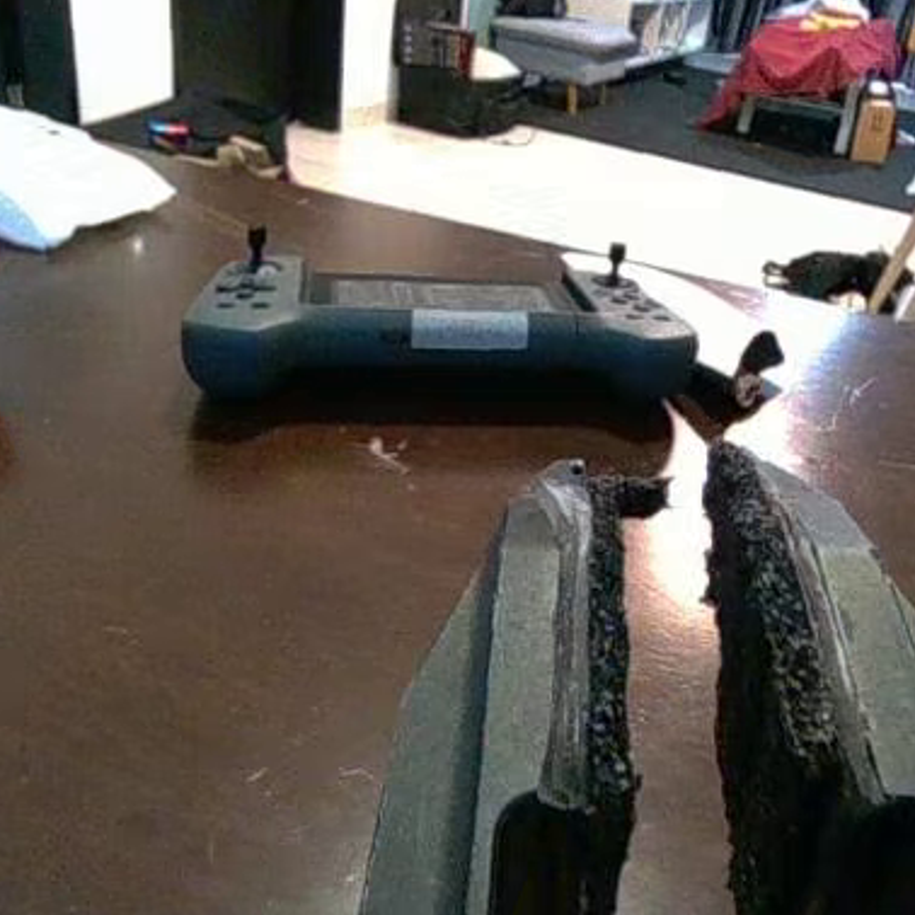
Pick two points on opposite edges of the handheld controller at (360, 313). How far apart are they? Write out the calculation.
Actual size ≈ 19.7 cm
Endpoints: (187, 313), (671, 313)
Size in the image = 671 - 187 = 484 px
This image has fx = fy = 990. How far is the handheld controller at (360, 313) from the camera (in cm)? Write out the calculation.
Depth = focal length * actual size / size in the image = 990 * 19.7 / 484 = 40.3 cm
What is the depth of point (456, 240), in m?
0.592
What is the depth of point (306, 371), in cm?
39.4
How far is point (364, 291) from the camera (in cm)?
40.8
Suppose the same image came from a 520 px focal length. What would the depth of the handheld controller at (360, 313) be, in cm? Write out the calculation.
Depth = focal length * actual size / size in the image = 520 * 19.7 / 484 = 21.2 cm
